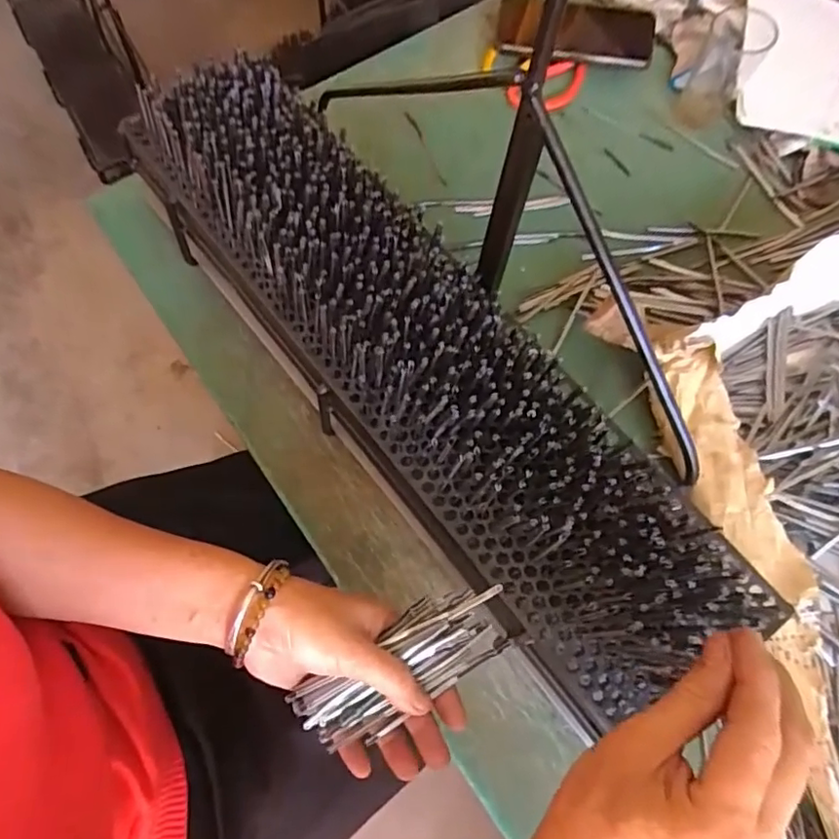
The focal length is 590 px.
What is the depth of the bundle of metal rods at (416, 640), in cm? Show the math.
Endpoints: (303, 728), (502, 589)
True span ≈ 14.3 cm
Span in pixels = √((502 - 303)² + (728 - 589)²) = 243 px
Depth = focal length × true span / span in pixels = 590 × 14.3 / 243 = 34.7 cm
